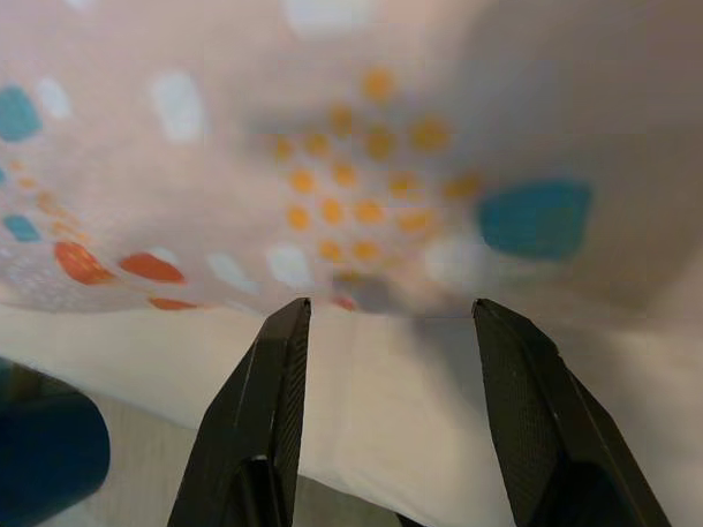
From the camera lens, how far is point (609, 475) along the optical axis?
66 millimetres

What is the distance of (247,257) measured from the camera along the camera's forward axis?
0.152 metres

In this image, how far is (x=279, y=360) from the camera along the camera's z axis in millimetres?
83

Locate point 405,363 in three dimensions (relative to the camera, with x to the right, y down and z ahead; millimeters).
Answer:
(25, 46, 212)

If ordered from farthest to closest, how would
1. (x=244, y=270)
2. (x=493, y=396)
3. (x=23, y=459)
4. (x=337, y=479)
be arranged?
(x=23, y=459)
(x=337, y=479)
(x=244, y=270)
(x=493, y=396)

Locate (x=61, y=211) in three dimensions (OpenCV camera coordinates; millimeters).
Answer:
(-103, -18, 164)

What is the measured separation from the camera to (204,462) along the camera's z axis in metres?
0.068

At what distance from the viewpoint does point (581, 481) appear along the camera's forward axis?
0.069 metres

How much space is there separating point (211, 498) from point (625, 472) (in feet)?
0.191

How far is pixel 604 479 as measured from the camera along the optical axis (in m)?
0.066

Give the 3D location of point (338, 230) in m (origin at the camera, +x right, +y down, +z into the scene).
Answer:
(-0.004, -0.009, 0.130)

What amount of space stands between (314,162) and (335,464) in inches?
6.77

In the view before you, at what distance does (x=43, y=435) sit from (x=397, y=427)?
3.059 ft

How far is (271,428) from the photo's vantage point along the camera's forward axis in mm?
72

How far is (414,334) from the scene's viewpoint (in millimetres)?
205

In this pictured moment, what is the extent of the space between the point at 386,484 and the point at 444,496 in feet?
0.093

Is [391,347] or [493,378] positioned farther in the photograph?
[391,347]

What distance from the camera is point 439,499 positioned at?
21.8 cm

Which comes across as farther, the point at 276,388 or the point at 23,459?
the point at 23,459

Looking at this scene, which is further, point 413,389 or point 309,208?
point 413,389

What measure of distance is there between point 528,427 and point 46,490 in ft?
3.487

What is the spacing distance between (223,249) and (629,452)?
122mm

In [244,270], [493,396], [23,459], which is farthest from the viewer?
[23,459]
